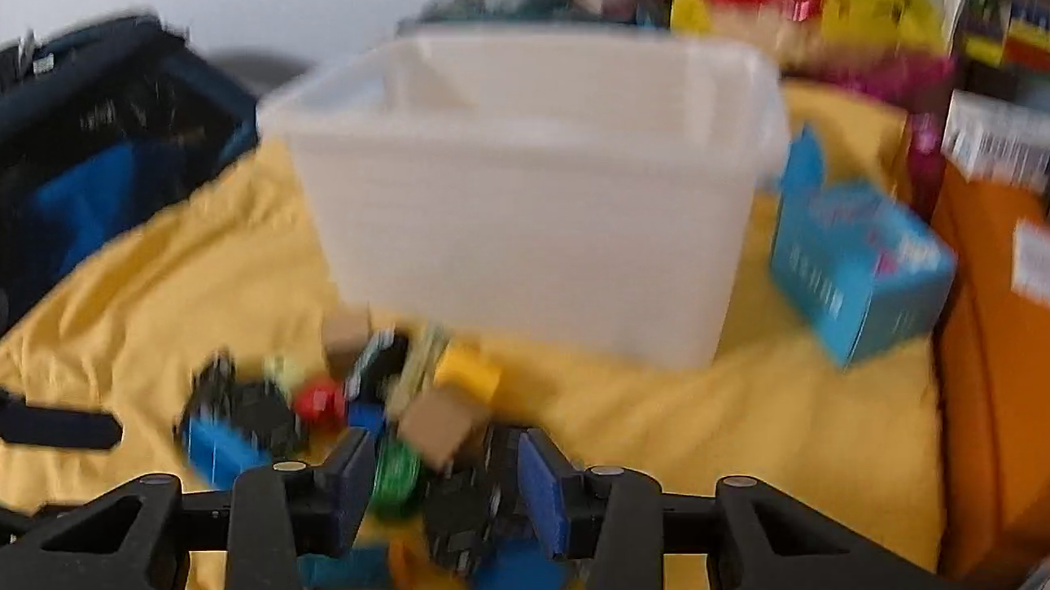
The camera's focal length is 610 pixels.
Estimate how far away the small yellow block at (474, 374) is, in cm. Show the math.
True span ≈ 3.3 cm
Endpoints: (439, 360), (499, 385)
Apparent span = √((499 - 439)² + (385 - 360)²) = 65 px
Depth = focal length · true span / apparent span = 610 · 3.3 / 65 = 31.0 cm
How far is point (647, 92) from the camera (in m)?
0.373
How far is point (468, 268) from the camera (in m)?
0.328
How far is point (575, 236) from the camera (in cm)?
28.3
